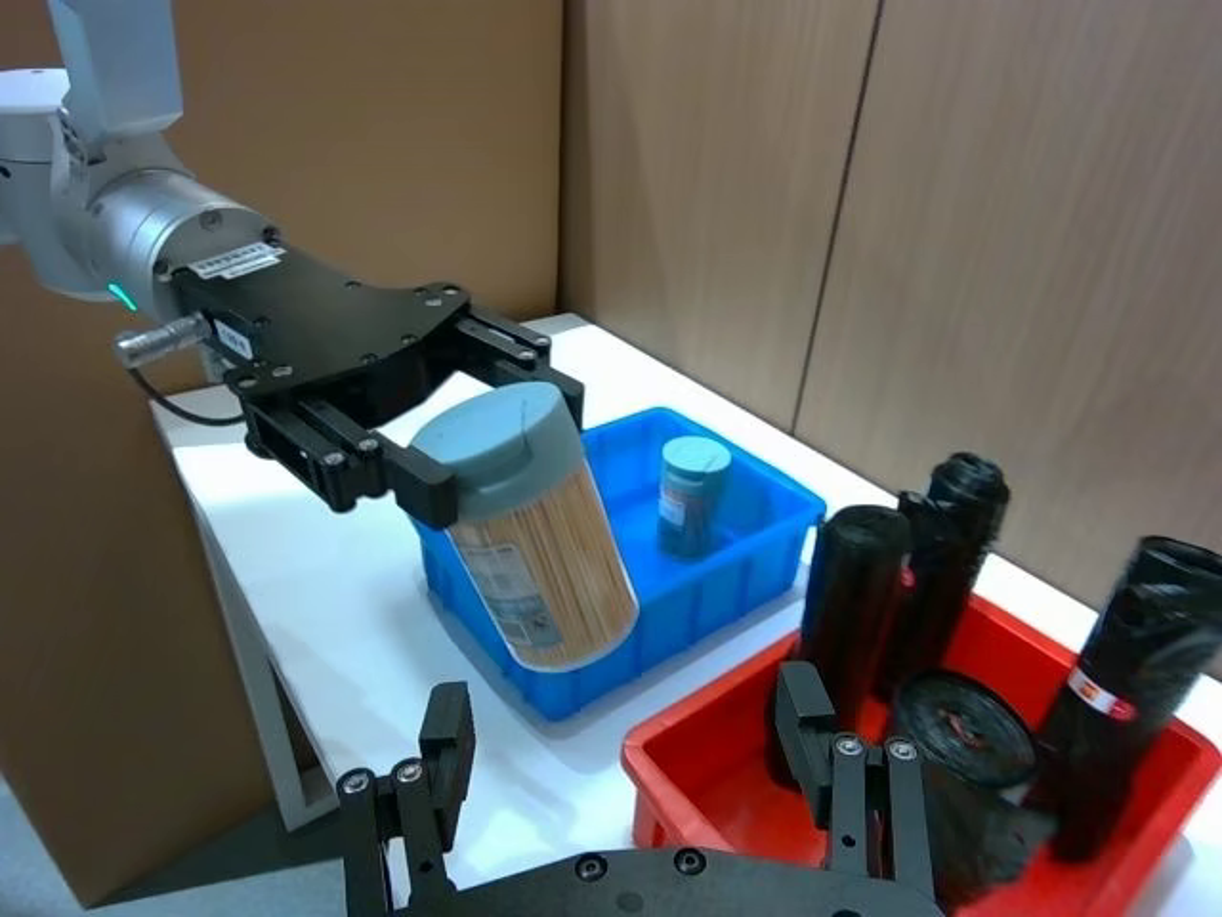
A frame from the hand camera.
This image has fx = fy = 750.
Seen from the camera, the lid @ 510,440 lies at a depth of 203 millimetres.
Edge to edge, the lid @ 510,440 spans 37 millimetres.
